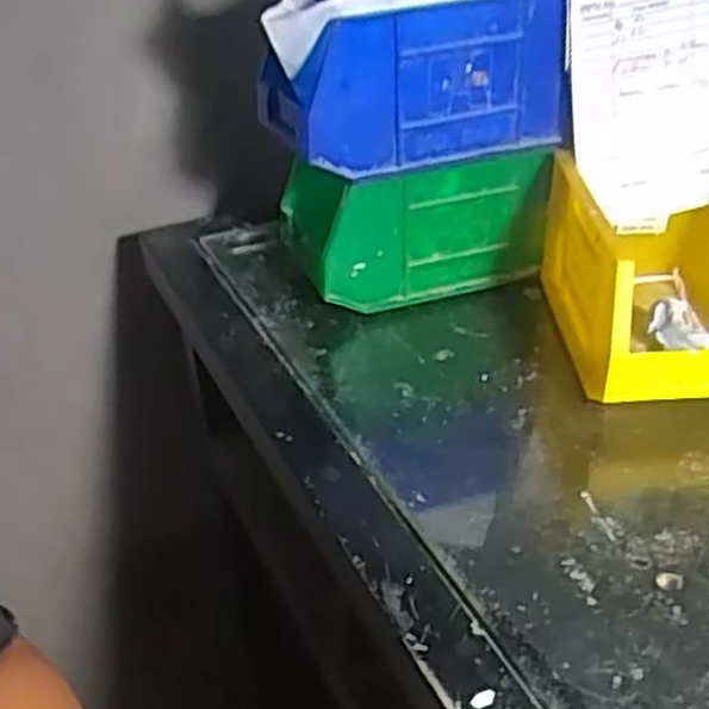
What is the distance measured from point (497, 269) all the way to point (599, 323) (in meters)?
0.117

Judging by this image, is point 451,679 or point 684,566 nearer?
point 451,679

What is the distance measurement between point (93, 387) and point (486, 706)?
0.607 m

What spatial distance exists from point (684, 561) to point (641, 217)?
0.242 m

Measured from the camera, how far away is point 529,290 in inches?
23.70

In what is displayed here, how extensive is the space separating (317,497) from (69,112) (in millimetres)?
399

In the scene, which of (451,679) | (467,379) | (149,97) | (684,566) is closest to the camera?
(451,679)

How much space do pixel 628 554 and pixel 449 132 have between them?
26.6 cm

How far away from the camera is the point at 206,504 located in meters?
0.866

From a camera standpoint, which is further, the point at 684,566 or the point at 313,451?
the point at 313,451

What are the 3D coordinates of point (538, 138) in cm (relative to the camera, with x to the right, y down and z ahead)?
(10.8, -12.3, 55.6)

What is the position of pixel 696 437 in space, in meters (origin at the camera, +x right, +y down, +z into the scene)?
(0.177, 0.046, 0.461)

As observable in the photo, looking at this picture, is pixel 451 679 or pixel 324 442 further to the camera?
pixel 324 442

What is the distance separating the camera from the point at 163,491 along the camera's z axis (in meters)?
0.866

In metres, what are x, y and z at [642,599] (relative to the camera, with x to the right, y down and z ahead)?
(0.123, 0.105, 0.365)

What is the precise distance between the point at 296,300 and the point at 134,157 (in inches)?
9.67

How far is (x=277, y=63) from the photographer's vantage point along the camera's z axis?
51.5cm

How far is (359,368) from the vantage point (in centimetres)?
52.8

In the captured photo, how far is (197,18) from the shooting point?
72.6 centimetres

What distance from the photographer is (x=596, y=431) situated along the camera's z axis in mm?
467

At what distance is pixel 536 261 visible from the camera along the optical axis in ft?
1.988

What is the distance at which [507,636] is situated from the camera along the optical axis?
351mm

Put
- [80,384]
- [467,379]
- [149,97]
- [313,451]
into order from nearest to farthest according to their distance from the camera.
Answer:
[313,451]
[467,379]
[149,97]
[80,384]
